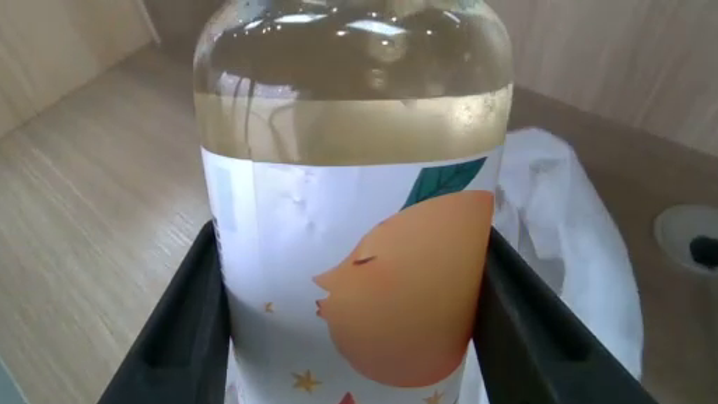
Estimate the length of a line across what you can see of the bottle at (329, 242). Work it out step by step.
Actual size ~ 5.3 cm
Edge pixels: (220, 242), (486, 242)
Size in the image = 486 - 220 = 266 px
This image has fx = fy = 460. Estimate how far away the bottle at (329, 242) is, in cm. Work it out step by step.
Depth = focal length * actual size / size in the image = 460 * 5.3 / 266 = 9.2 cm
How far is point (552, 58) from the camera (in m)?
0.380
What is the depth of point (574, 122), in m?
0.396
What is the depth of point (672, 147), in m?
0.352
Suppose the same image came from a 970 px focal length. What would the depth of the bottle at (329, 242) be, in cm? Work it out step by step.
Depth = focal length * actual size / size in the image = 970 * 5.3 / 266 = 19.3 cm
